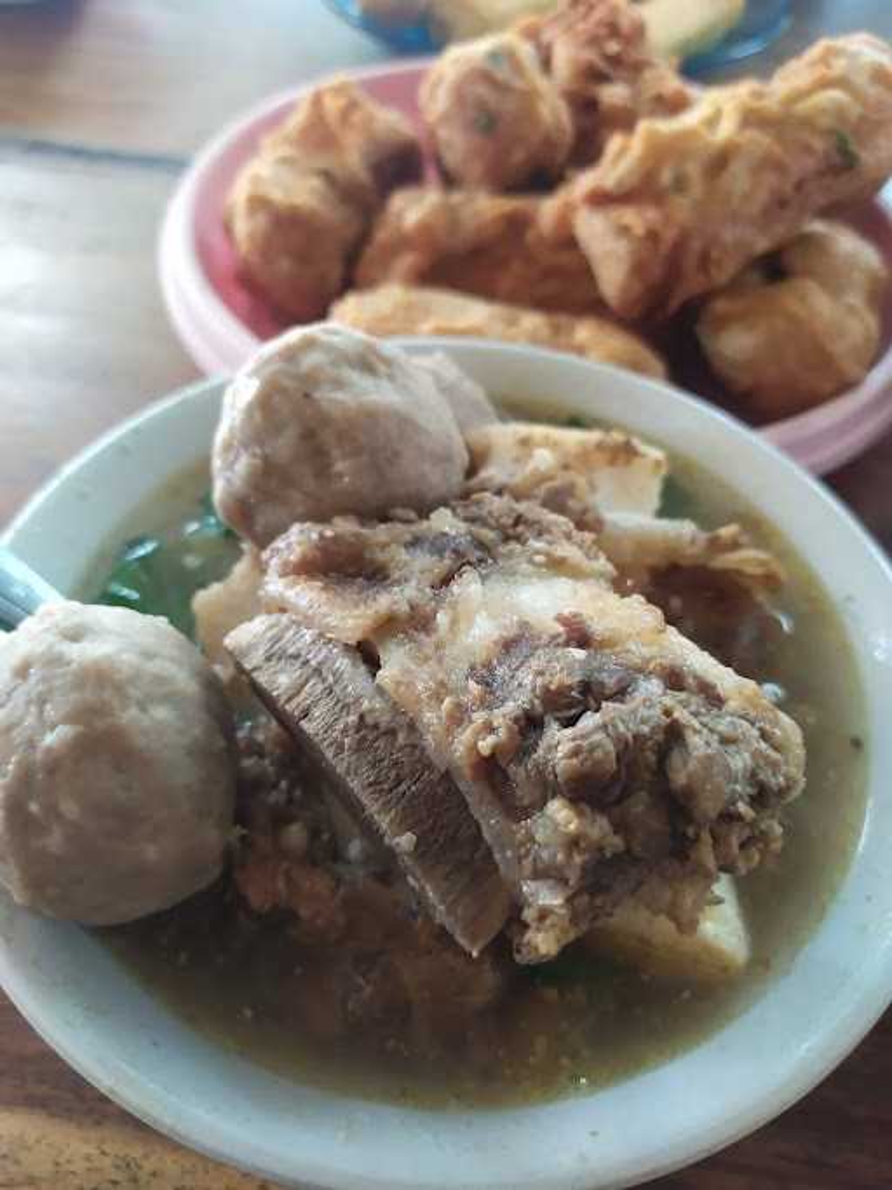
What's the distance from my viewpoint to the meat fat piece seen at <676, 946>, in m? around 0.292 m
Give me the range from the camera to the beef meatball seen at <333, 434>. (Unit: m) around 0.308 m
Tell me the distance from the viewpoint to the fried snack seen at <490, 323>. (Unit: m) around 0.424 m
